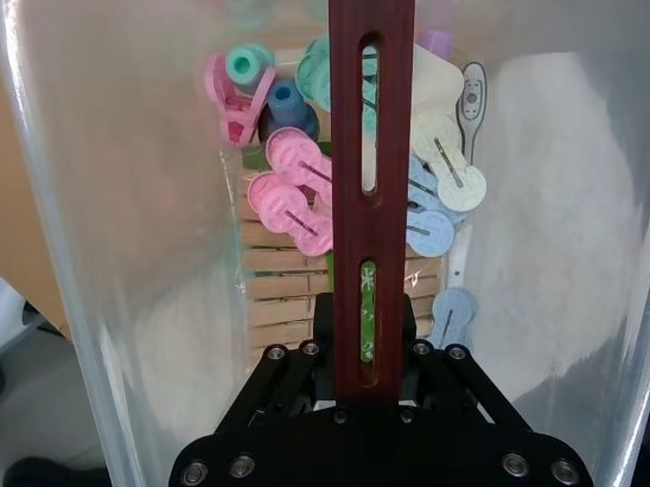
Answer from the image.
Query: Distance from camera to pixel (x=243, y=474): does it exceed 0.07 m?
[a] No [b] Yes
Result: [b]
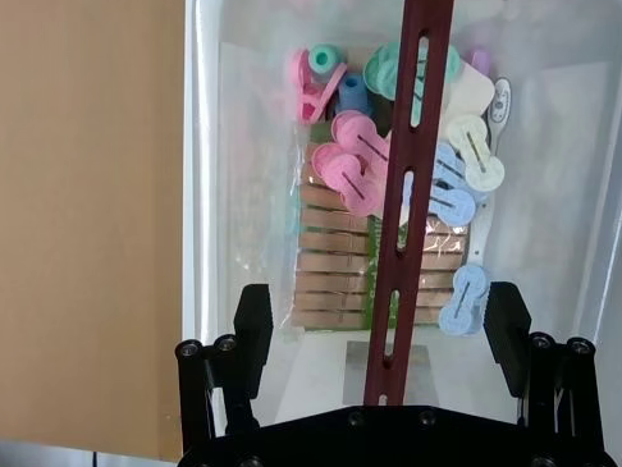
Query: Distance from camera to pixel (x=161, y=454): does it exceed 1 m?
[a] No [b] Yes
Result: [a]
